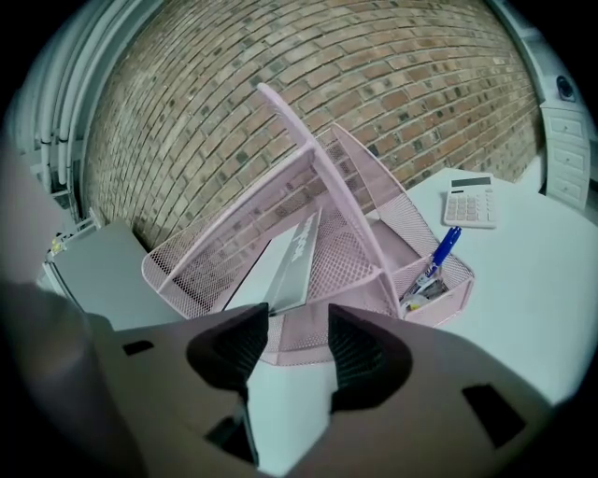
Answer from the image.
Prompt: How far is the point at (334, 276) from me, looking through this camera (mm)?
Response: 106 millimeters

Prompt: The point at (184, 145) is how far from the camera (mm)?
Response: 394 millimeters

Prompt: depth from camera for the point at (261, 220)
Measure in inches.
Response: 20.2 inches

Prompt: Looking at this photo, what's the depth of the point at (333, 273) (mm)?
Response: 112 millimeters

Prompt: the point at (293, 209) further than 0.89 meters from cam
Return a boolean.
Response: false

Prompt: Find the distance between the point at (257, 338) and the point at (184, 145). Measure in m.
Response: 0.658 meters

